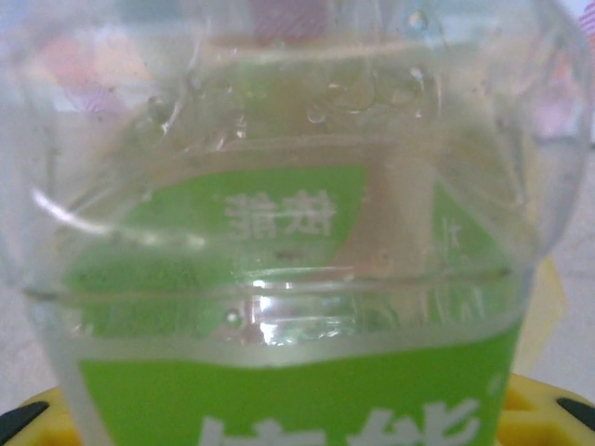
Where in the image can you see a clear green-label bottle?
[288,279]

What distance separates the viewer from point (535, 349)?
0.417m

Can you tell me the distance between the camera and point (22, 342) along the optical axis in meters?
0.488

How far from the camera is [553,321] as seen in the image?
1.402ft

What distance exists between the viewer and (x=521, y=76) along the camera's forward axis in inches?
22.76

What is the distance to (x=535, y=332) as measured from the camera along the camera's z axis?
0.425 metres

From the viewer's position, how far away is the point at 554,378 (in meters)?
0.403

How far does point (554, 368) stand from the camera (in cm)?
40.6
